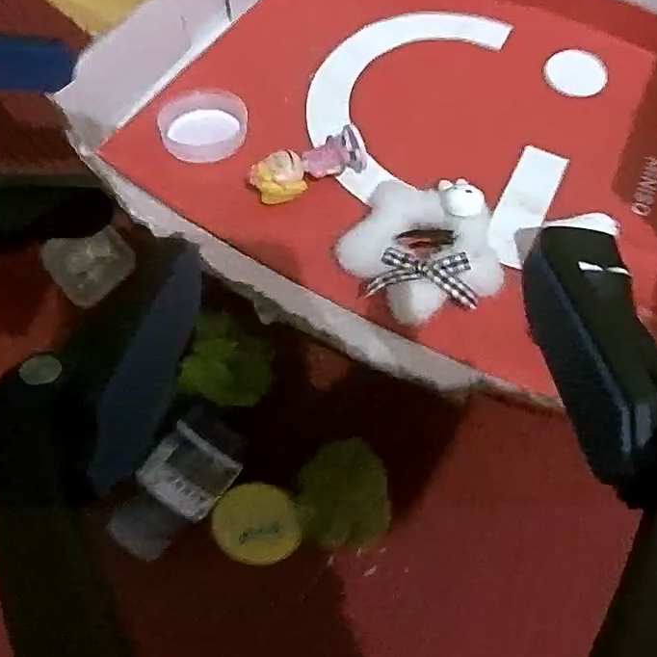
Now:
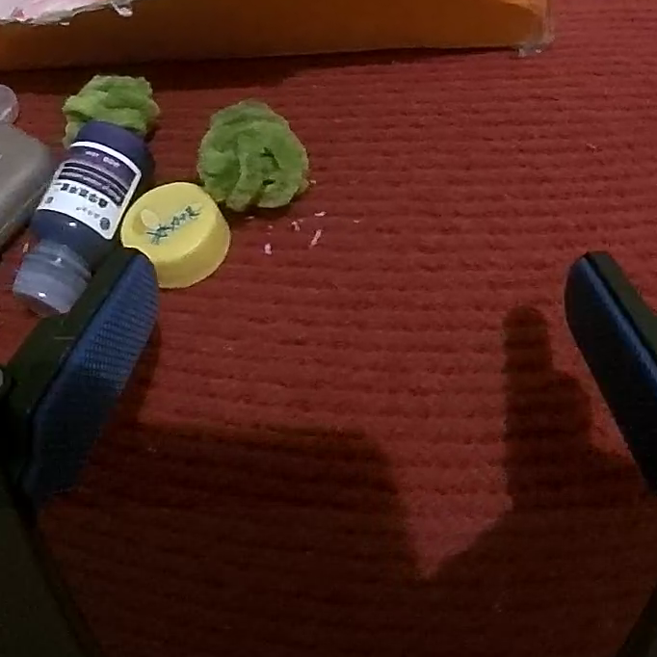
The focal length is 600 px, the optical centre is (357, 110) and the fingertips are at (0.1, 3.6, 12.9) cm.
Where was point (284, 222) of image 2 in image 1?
[353, 552]
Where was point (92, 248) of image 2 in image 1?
[179, 525]
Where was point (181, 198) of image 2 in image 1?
[272, 510]
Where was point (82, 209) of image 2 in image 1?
[180, 501]
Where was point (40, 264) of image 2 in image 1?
[133, 523]
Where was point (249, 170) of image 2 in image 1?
[339, 530]
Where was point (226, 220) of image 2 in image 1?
[306, 547]
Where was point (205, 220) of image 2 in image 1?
[287, 543]
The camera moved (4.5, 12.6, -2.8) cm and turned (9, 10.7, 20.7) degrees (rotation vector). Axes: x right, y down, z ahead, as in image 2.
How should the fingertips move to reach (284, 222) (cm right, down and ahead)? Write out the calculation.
Same point in image 1: (353, 552)
Lens distortion: too large to triangulate
Depth by eye ≈ 15.9 cm
Right of the camera = (x - centre x) * depth / focal length = (284 - 357) * 15.9 / 600 = -1.9 cm
Down from the camera = (y - centre y) * depth / focal length = (222 - 110) * 15.9 / 600 = 3.0 cm
Offset = (right, down, depth) - fingertips = (-1.9, 3.0, 15.9) - (0.1, 3.6, 12.9) = (-2.0, -0.6, 3.0) cm
Is that point where the fingertips would close? no
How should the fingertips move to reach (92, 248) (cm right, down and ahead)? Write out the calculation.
Same point in image 1: (179, 525)
Lens distortion: too large to triangulate
Depth by eye ≈ 14.6 cm
Right of the camera ≈ -7.1 cm
Down from the camera ≈ 3.7 cm
Offset = (right, down, depth) - fingertips = (-7.1, 3.7, 14.6) - (0.1, 3.6, 12.9) = (-7.2, 0.1, 1.7) cm
Is that point where the fingertips would close? no
